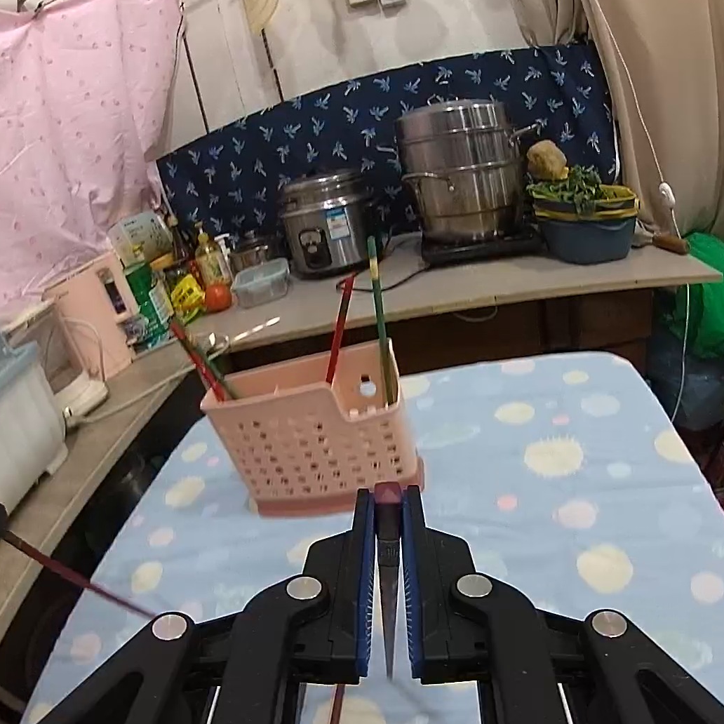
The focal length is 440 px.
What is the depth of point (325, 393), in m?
0.363
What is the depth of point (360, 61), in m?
1.062
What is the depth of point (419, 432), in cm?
51.5
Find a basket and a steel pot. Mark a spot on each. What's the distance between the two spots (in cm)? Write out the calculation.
Basket: at (302, 442), depth ~ 39.5 cm
Steel pot: at (458, 150), depth ~ 80.1 cm
Gap in the image plane ~ 60.1 cm
Depth gap = 80.1 - 39.5 = 40.6 cm
Straight-line distance = sqrt(gap in the image plane**2 + depth gap**2) = sqrt(60.1**2 + 40.6**2) = 72.5 cm
